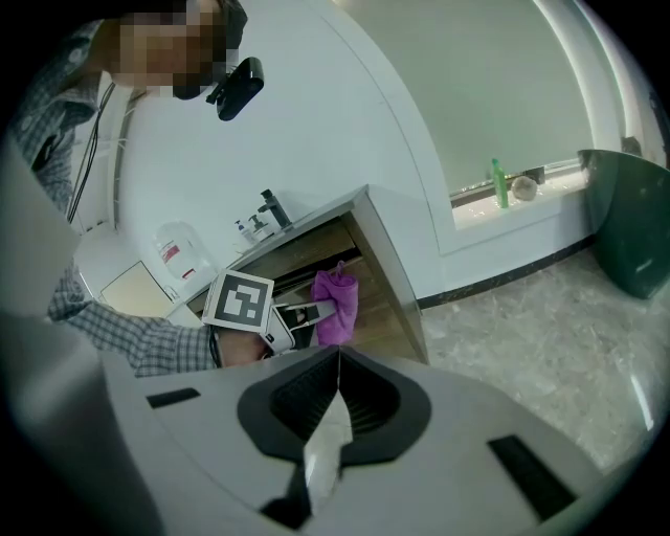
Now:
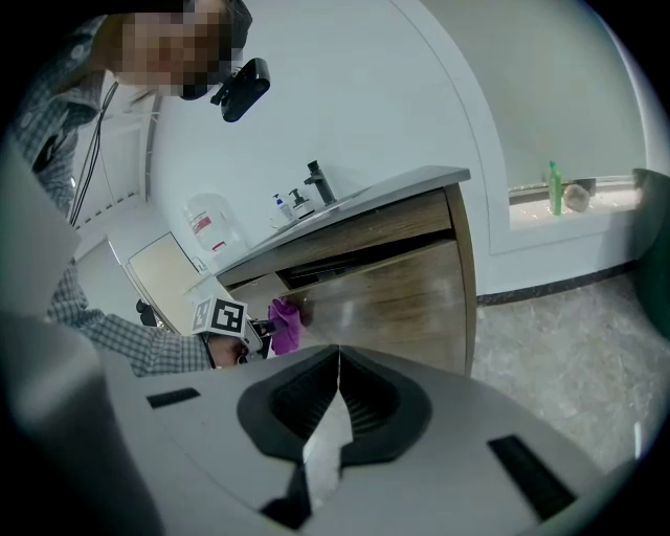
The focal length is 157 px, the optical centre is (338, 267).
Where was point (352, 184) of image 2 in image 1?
[304, 207]
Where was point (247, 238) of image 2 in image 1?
[215, 263]
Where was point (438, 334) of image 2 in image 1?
[378, 336]
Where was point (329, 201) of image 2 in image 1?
[284, 224]
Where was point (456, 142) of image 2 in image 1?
[394, 158]
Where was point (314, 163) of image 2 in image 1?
[267, 191]
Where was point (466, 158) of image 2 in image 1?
[404, 170]
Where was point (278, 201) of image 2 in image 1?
[240, 227]
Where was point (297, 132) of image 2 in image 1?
[252, 162]
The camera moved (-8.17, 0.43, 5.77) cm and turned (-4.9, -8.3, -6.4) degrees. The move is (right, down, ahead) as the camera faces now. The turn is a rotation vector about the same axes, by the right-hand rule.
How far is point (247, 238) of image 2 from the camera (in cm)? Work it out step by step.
Match in image 1: (215, 263)
Lens distortion: too large to triangulate
Depth by eye ≈ 111.4 cm
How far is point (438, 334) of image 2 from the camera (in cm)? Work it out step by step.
Match in image 1: (378, 336)
Lens distortion: too large to triangulate
Depth by eye ≈ 27.9 cm
